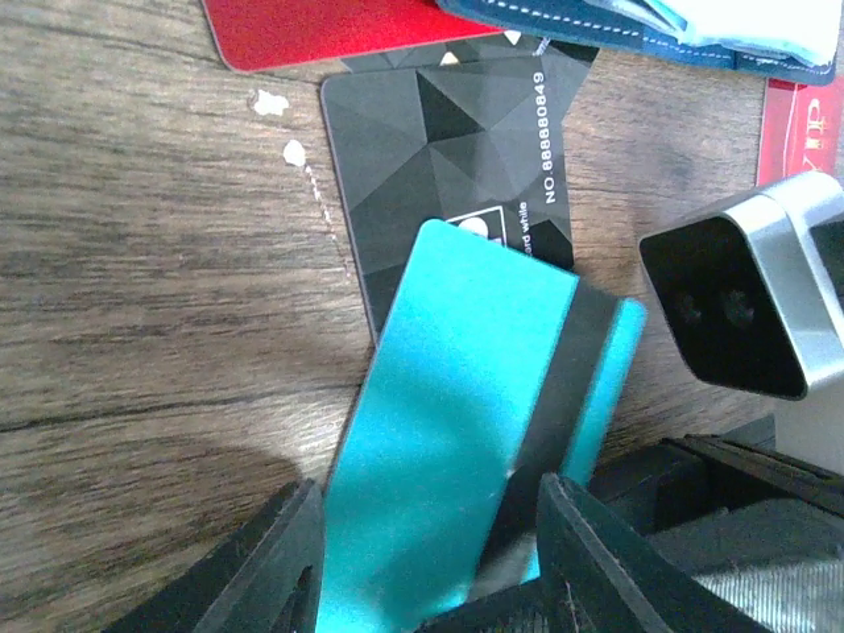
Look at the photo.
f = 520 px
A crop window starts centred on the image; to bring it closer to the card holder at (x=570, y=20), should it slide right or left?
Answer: Right
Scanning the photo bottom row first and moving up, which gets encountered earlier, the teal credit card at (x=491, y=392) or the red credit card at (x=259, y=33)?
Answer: The teal credit card
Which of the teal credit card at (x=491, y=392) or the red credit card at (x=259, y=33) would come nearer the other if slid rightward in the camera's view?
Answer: The red credit card
